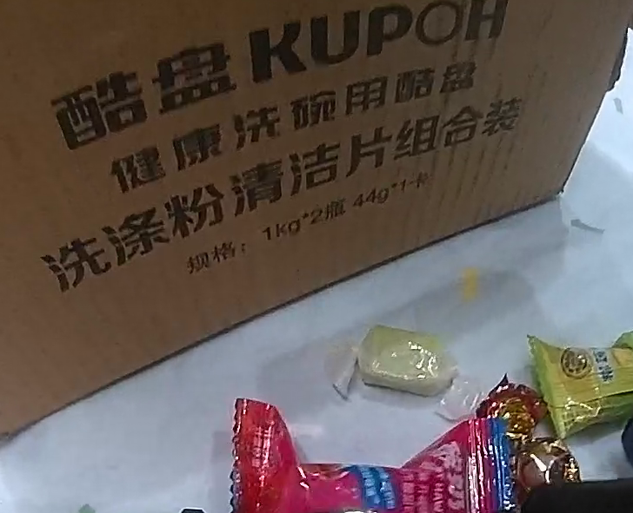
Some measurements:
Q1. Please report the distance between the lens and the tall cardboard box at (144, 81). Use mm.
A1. Looks like 93 mm.

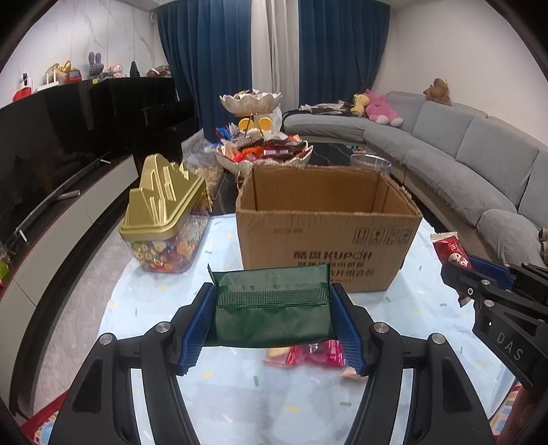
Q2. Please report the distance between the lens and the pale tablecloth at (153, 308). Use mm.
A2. Looks like 290 mm.

